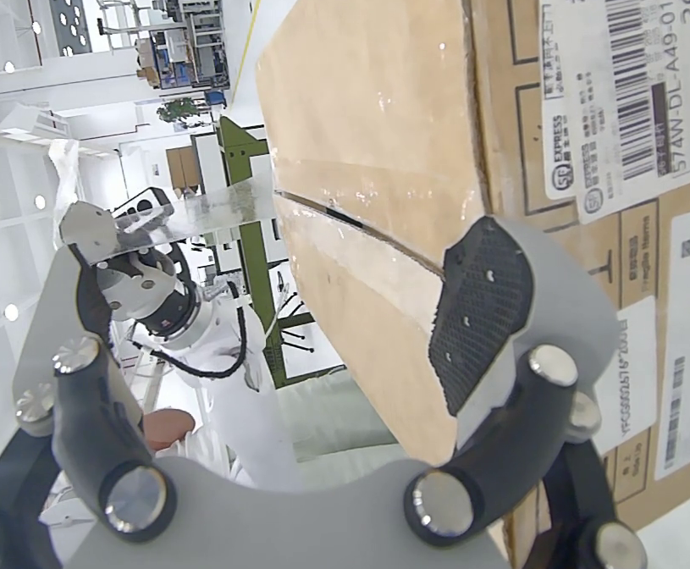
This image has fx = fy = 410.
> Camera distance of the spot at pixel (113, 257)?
Estimated at 336 millimetres.
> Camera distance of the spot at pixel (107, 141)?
Estimated at 6039 millimetres.
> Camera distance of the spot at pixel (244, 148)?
Estimated at 860 millimetres.
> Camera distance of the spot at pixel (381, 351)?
Estimated at 222 millimetres.
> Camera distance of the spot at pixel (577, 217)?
Estimated at 112 millimetres.
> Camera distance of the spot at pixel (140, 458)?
Estimated at 66 millimetres.
